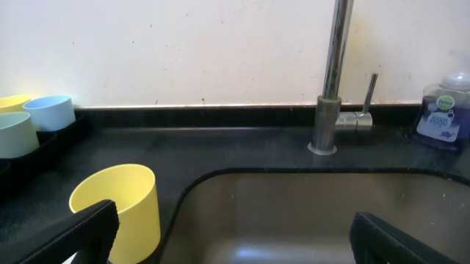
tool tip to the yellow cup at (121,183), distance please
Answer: The separation between the fingertips and the yellow cup at (121,183) measures 21.2 centimeters.
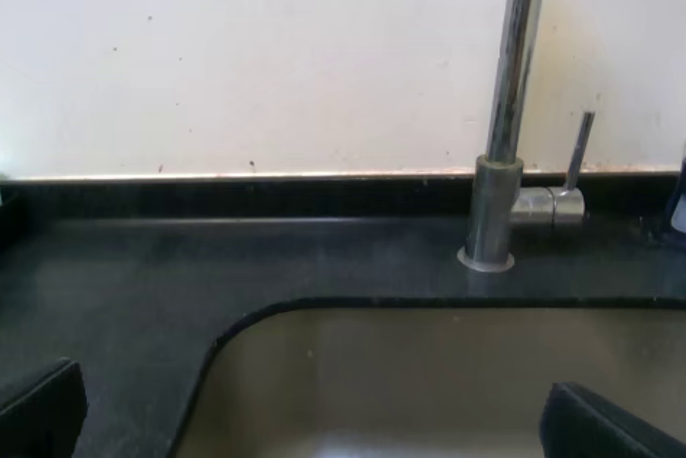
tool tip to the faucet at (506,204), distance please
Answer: The separation between the fingertips and the faucet at (506,204) measures 33.1 centimeters.
